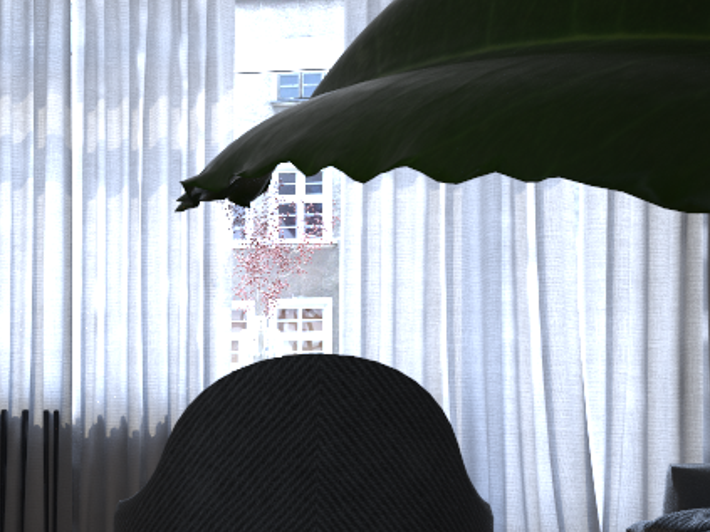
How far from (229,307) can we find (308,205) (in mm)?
627

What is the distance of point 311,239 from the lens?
20.3 ft

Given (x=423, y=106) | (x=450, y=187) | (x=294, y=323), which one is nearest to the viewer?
(x=423, y=106)

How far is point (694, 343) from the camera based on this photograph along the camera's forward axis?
17.9ft

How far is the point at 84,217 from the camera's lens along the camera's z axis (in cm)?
590

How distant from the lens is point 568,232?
5.61 m

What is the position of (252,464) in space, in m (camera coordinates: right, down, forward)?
(-0.15, 0.30, 2.21)

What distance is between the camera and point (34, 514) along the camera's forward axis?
229 inches

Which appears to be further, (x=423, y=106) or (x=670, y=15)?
(x=670, y=15)

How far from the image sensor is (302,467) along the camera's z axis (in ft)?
7.22

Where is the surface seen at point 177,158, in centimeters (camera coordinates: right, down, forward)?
(-70, -42, 586)

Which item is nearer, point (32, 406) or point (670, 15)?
point (670, 15)

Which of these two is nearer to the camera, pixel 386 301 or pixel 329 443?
pixel 329 443

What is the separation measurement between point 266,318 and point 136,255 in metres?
0.58

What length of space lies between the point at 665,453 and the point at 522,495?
0.53 m

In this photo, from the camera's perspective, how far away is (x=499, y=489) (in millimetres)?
5499

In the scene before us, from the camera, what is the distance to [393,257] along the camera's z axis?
5717 millimetres

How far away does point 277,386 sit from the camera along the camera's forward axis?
7.18 ft

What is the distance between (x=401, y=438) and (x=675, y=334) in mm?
3469

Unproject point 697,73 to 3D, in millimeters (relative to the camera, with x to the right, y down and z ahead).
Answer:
(55, -31, 251)

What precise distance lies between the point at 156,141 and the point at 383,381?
12.6 feet

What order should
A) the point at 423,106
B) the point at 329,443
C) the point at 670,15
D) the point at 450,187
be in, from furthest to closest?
the point at 450,187 → the point at 329,443 → the point at 670,15 → the point at 423,106

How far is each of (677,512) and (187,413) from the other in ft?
6.92
